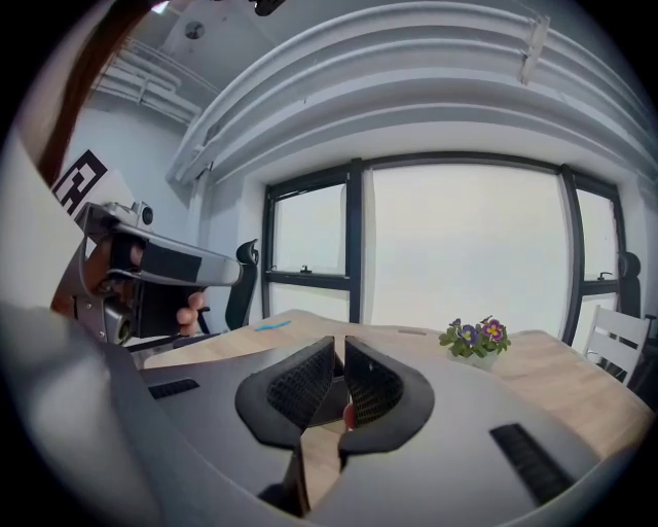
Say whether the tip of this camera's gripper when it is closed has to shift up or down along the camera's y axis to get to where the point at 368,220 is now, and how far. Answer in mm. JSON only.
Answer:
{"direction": "up", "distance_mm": 345}

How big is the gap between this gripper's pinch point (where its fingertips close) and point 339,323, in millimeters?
666

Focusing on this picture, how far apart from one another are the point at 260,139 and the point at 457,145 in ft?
4.68

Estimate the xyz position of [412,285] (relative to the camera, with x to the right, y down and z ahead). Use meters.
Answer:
(0.491, 0.149, 0.935)

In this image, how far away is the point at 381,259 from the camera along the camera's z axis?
102.4cm

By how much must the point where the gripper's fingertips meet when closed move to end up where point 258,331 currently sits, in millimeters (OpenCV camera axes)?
(-328, 245, 485)

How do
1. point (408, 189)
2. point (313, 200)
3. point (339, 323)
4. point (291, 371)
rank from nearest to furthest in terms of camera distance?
point (291, 371) < point (339, 323) < point (408, 189) < point (313, 200)

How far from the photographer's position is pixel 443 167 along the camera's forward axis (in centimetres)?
81.9

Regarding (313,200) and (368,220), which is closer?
(368,220)

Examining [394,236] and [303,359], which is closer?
[303,359]

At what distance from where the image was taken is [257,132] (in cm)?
88.8

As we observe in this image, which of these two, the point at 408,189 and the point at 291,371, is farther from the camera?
the point at 408,189

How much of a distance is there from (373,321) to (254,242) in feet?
3.18

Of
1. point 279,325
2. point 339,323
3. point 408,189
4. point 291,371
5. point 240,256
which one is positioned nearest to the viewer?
point 291,371

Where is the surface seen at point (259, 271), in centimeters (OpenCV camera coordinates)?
(-72.3, 8.2, 136.6)

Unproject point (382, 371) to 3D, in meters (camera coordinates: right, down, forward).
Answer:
(0.022, 0.051, 0.062)

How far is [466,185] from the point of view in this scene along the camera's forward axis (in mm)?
766

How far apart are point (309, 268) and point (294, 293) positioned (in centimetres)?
26.8

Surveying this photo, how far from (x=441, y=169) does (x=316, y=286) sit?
4.041ft

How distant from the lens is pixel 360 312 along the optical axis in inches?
39.23

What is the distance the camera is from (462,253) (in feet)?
2.62

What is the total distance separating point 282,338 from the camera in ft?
1.84

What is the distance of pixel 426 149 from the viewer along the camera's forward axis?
2.610 feet

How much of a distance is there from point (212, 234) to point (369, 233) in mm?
1644

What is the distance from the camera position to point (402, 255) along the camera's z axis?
96.4 centimetres

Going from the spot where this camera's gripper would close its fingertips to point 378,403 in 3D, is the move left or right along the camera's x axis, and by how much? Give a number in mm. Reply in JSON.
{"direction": "right", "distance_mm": 28}

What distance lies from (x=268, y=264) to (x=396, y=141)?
1.40 meters
